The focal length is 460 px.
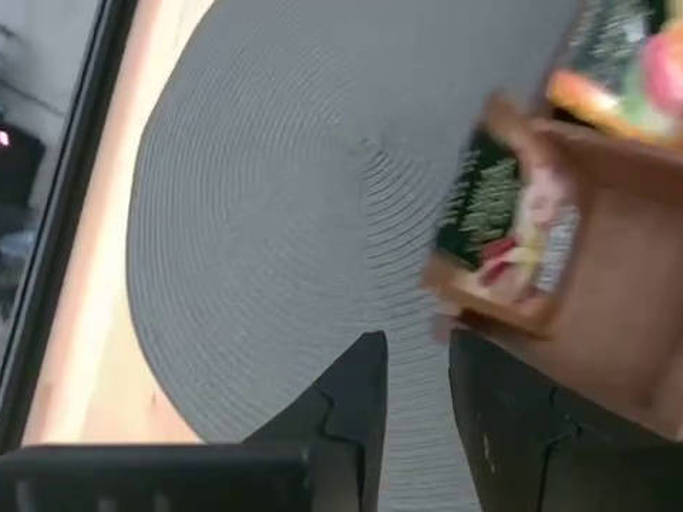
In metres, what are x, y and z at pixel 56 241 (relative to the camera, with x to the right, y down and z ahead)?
(-0.209, -0.011, 0.351)

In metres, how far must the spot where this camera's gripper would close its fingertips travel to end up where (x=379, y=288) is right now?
0.116

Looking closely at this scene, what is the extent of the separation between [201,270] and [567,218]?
0.689ft

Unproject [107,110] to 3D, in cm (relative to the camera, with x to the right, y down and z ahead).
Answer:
(-18.5, -11.6, 37.6)

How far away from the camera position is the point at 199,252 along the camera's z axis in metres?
0.290

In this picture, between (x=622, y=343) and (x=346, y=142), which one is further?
(x=346, y=142)

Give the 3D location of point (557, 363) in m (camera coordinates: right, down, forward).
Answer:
(0.080, 0.040, 0.165)

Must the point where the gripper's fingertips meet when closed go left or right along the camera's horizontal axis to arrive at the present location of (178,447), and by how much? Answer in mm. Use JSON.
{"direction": "left", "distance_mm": 30}

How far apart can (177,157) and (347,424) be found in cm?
29.6

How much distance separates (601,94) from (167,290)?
25.7 centimetres

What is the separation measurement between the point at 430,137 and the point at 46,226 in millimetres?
291

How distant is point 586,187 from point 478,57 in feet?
0.332

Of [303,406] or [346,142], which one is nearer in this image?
[303,406]

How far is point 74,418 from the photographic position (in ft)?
1.026

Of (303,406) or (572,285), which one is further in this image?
(572,285)

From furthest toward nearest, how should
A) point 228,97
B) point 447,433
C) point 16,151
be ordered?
point 16,151 > point 228,97 > point 447,433

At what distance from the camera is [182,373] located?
0.899 feet

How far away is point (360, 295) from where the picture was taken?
229 mm

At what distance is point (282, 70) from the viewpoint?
29.1 cm

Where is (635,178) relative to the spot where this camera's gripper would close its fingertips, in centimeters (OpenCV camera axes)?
(8.3, -4.7, 4.2)

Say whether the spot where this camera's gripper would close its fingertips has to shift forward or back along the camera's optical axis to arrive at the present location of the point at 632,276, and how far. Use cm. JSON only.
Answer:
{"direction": "forward", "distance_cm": 5.3}

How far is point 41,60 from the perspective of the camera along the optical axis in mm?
2288

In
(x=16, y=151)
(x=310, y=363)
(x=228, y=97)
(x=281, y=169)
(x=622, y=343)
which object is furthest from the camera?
(x=16, y=151)

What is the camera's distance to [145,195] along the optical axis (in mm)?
328

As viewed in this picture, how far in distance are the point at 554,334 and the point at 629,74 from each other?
0.305 ft

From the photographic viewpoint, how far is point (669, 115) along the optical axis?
140mm

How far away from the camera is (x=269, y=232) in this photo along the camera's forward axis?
10.48 inches
